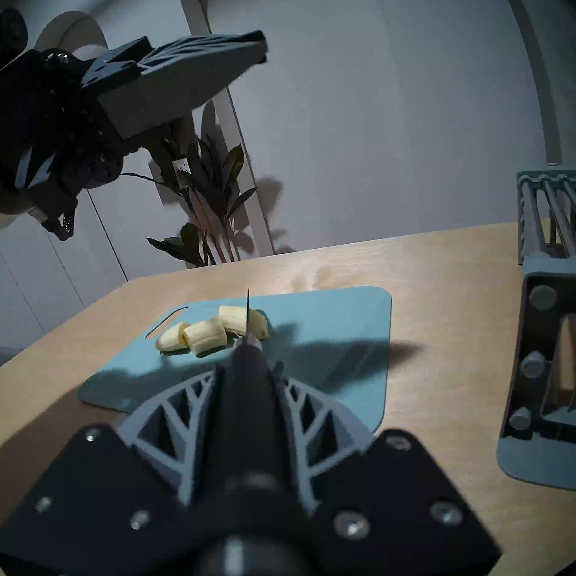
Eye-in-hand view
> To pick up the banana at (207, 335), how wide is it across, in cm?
roughly 3.6 cm
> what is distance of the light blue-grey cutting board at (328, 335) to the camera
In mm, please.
roughly 252 mm
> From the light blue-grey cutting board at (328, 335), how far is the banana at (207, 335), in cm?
roughly 10.3 cm
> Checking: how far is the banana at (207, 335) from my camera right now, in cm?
roughly 26.1 cm
